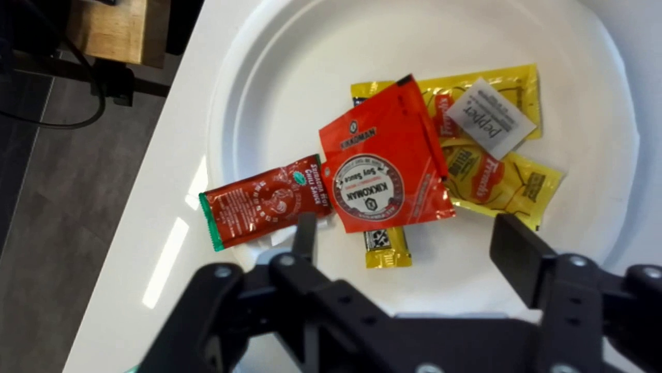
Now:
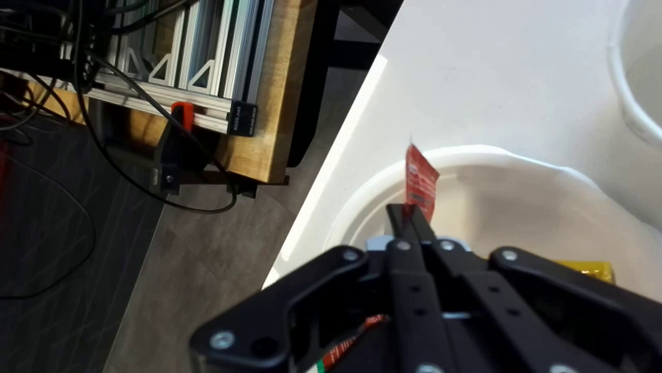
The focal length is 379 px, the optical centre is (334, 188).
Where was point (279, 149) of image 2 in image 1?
[152, 21]
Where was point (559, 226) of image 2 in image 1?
[484, 31]
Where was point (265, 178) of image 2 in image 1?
[137, 59]
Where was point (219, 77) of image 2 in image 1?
out of view
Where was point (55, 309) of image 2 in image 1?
out of view
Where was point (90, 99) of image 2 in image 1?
out of view
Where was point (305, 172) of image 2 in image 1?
hidden
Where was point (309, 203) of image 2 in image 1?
[191, 54]
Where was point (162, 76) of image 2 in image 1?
out of view
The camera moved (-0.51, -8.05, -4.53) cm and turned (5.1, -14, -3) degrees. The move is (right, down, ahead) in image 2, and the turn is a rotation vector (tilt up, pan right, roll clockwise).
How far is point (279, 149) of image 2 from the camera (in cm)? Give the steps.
In image 1: (152, 21)
Lens distortion: small
Corrected for the turn = (152, 21) rotated by (-5.1, 14, 3) degrees = (267, 65)
Shift in y = 65 - 149 = -84 px
Pixels from centre = 65 - 188 = -123 px
Depth = (focal length × move down - pixels from centre × move ahead) / shift = (379 × (-8.05) - (-123) × (-4.53)) / (-84) = (-3050.95 - 557.19) / (-84) = -3608.14 / (-84) = 43.0 cm
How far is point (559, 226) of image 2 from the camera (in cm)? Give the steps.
In image 1: (484, 31)
Lens distortion: small
Corrected for the turn = (484, 31) rotated by (-5.1, 14, 3) degrees = (606, 62)
Shift in y = 62 - 226 = -164 px
Pixels from centre = 62 - 188 = -126 px
Depth = (focal length × move down - pixels from centre × move ahead) / shift = (379 × (-8.05) - (-126) × (-4.53)) / (-164) = (-3050.95 - 570.78) / (-164) = -3621.73 / (-164) = 22.1 cm
